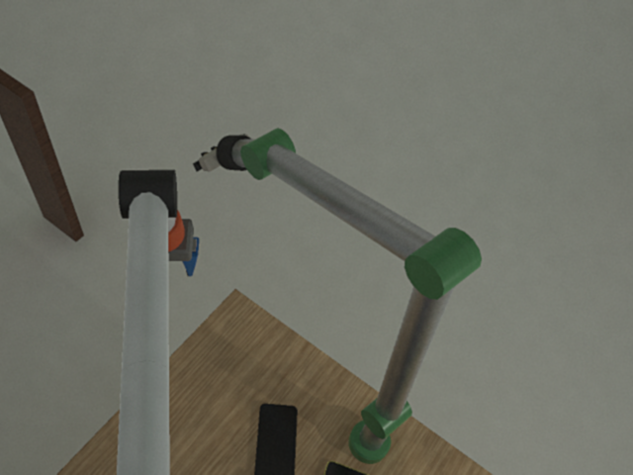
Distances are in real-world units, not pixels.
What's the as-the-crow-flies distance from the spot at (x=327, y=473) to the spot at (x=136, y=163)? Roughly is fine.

Around 1.8 m.

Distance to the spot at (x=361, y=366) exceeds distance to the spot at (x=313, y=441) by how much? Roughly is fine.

Around 1.0 m.

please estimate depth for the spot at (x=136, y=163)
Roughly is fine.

Around 2.6 m.

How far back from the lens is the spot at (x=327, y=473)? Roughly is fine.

Around 1.2 m.

